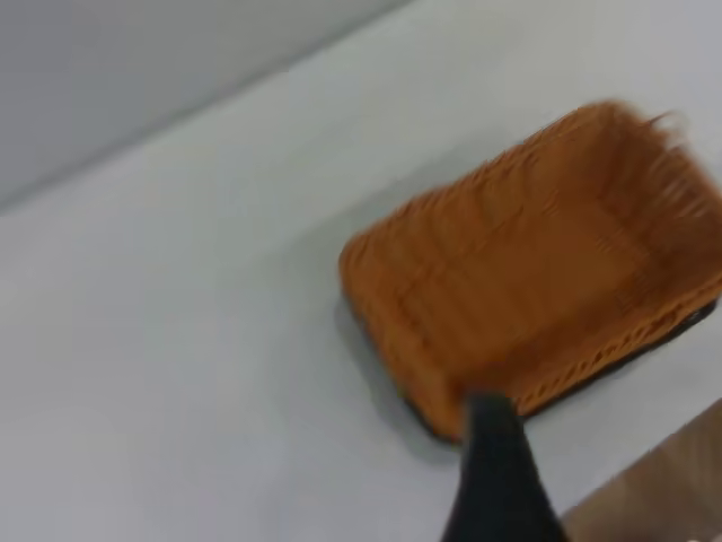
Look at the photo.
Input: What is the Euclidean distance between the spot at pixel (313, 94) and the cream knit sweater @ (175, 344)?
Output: Not in view.
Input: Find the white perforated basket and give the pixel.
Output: No white perforated basket in this image.
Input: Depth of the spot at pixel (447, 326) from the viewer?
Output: 673 millimeters.
